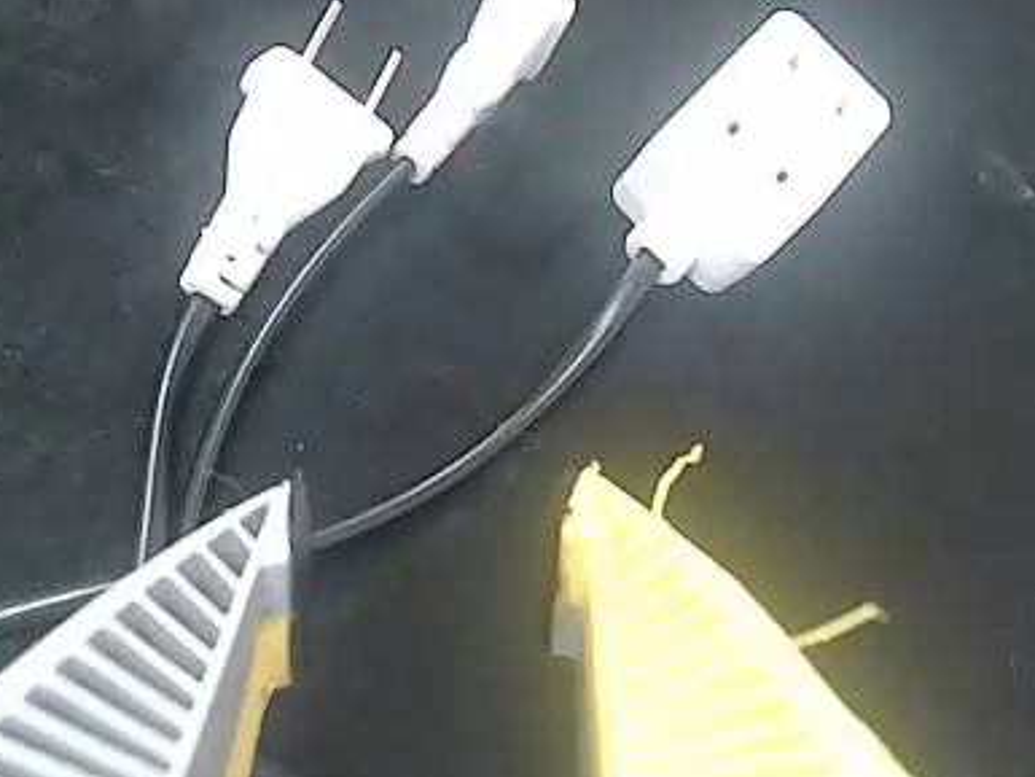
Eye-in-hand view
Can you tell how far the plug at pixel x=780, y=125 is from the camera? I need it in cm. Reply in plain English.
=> The camera sees the plug at pixel x=780, y=125 at a depth of 21.6 cm.
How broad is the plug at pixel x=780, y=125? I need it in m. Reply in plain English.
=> A gripper closing on the plug at pixel x=780, y=125 needs an opening of about 0.029 m.
